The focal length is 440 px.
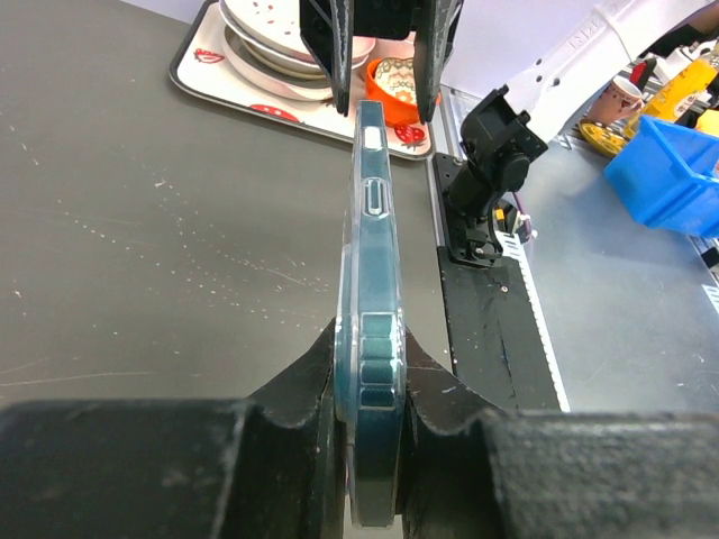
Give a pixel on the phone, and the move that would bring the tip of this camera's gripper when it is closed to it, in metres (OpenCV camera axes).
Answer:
(373, 281), offset (0.001, -0.017, -0.059)

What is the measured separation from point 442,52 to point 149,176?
1.162 feet

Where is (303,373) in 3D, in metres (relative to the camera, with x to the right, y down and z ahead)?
(-0.013, 0.022, 0.094)

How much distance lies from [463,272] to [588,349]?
172 mm

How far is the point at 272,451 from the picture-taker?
0.144ft

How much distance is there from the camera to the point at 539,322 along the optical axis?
20.01 inches

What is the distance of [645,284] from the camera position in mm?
631

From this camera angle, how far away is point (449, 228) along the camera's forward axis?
54.2 centimetres

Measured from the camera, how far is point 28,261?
348 millimetres

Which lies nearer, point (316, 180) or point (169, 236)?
point (169, 236)

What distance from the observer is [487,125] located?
47.3 centimetres

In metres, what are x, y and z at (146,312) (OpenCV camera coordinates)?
(-0.179, 0.035, 0.357)

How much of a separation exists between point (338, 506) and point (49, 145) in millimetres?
479

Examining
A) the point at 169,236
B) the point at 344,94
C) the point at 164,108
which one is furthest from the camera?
the point at 164,108

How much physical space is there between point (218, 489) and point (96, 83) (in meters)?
0.591

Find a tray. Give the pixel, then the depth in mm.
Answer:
[225,84], 560 mm

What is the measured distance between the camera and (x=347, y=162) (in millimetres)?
563

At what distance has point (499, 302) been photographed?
0.505 m

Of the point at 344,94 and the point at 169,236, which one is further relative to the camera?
the point at 169,236
